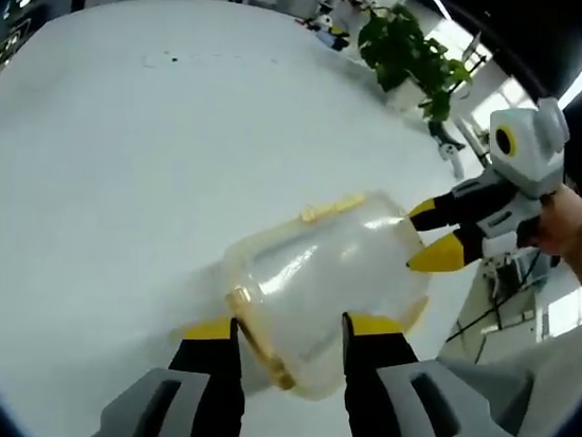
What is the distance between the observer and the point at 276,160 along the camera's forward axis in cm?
25.7

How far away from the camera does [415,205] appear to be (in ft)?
1.19

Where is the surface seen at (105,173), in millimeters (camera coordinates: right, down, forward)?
(-177, -42, 156)

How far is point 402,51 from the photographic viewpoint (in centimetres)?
39.4

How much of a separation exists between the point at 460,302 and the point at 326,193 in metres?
0.35

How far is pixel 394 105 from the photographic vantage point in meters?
0.51

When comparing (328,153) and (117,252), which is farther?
(328,153)

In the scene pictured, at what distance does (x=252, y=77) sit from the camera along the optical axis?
12.50 inches

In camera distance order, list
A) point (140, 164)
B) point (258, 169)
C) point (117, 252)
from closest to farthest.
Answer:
point (117, 252) < point (140, 164) < point (258, 169)

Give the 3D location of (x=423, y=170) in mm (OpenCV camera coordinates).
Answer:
(316, -111, 459)

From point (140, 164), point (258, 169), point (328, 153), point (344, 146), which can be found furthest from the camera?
point (344, 146)

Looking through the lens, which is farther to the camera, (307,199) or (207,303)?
(307,199)

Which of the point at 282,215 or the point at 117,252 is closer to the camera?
the point at 117,252

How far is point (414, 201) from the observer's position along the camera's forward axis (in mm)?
368

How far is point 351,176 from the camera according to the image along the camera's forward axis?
31.0cm

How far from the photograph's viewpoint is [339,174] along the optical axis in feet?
0.98

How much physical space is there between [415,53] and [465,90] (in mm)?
4853

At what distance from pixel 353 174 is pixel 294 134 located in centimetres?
10.2

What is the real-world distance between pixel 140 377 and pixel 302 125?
35.1 centimetres

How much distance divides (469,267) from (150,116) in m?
0.65

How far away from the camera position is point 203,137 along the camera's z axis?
224 mm

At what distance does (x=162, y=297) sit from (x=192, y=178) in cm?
11.3

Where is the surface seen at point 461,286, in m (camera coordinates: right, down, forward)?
(0.345, 0.140, 0.343)
